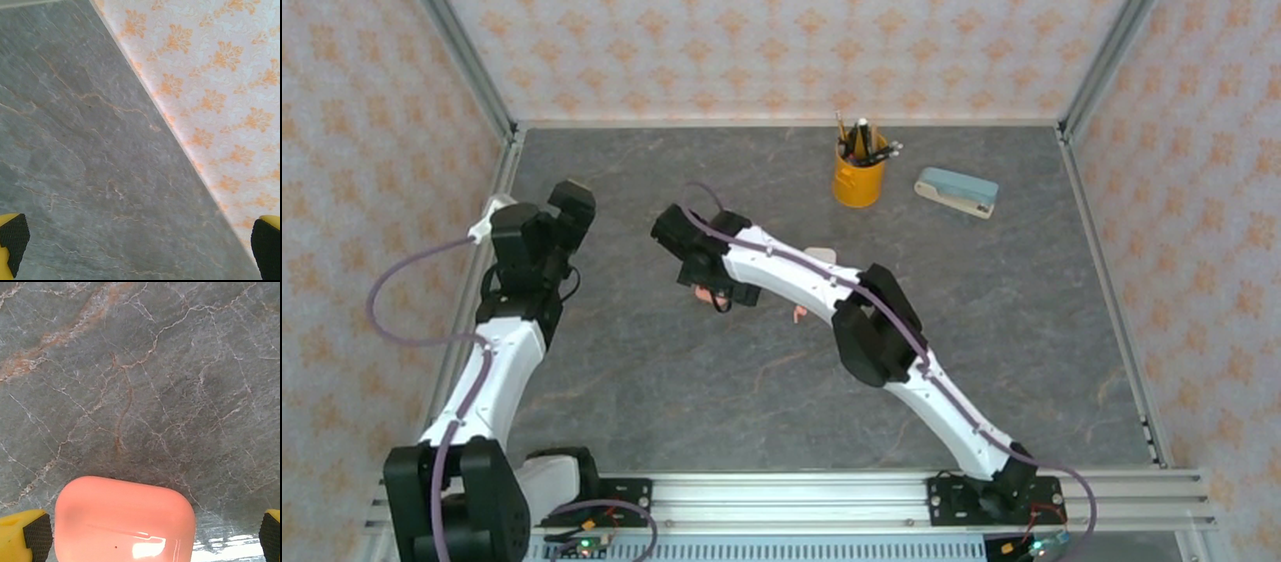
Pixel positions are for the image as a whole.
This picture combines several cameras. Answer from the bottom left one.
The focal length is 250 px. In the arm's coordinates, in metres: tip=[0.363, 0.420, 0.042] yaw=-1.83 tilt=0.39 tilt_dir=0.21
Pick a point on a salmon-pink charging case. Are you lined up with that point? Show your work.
Salmon-pink charging case: pixel (125, 528)
Where the gripper would land: (156, 518)
Error right in the picture ≈ -0.012 m
Error up in the picture ≈ -0.004 m
Picture right, in the arm's axes = (cos(yaw), sin(yaw)) = (cos(-1.83), sin(-1.83)) = (-0.256, -0.967)
Picture up, in the arm's axes = (-sin(yaw), cos(yaw)) = (0.967, -0.256)
Move = error right × picture right + error up × picture up = -0.012 × (-0.256, -0.967) + (-0.004) × (0.967, -0.256) = (-0.001, 0.013) m
Goal = tip + move = (0.363, 0.420) + (-0.001, 0.013) = (0.362, 0.433) m
Length of the move = √((-0.001)² + 0.013²) = 0.013 m
Lined up (within 0.02 m)? 0.013 < 0.02, so yes
